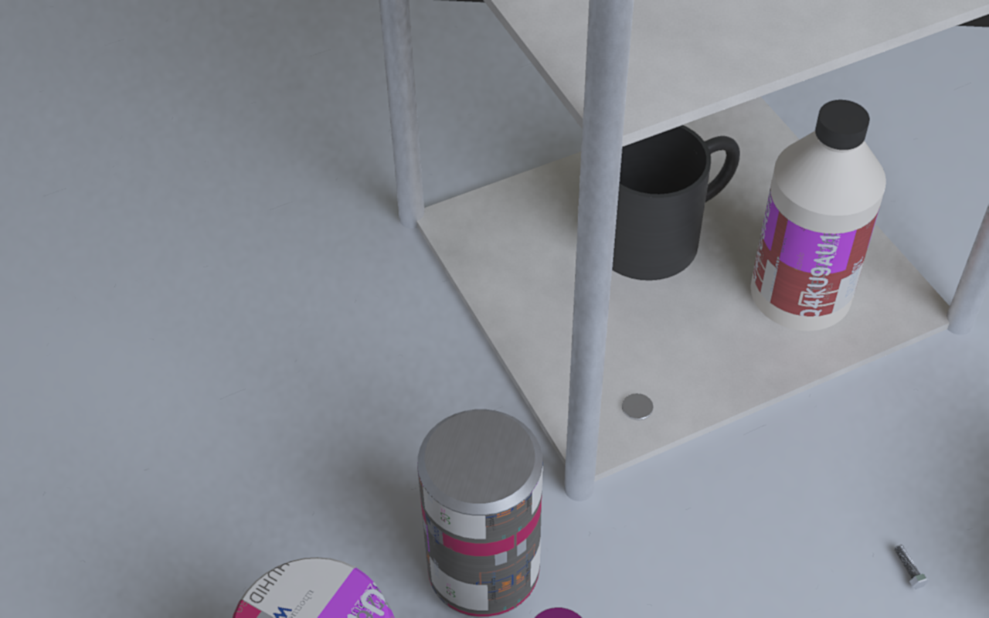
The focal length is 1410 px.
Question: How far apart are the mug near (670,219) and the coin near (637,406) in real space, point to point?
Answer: About 12.5 cm apart.

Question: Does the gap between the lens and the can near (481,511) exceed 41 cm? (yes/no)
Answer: yes

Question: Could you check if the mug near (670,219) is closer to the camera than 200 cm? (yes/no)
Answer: yes

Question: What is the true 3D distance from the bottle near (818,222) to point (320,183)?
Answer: I get 37.4 cm.

